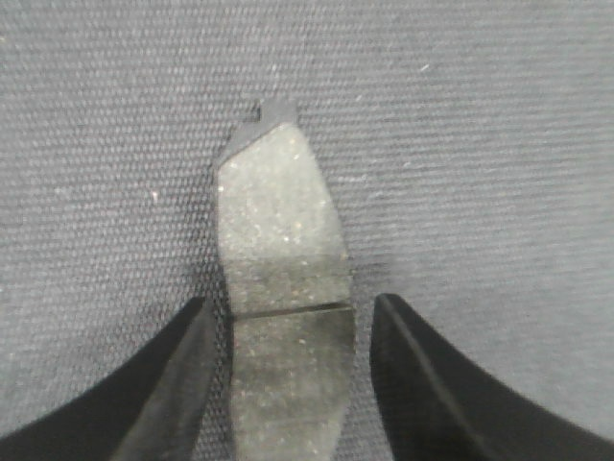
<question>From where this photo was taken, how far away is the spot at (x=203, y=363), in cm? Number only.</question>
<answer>10.6</answer>
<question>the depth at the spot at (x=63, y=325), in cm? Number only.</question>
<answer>13.7</answer>
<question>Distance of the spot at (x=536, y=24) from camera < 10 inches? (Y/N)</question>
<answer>Y</answer>
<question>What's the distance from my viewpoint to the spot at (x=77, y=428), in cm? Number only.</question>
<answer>6.5</answer>
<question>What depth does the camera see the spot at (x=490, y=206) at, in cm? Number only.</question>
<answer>15.0</answer>
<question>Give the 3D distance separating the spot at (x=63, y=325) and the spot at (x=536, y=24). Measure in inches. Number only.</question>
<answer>6.6</answer>
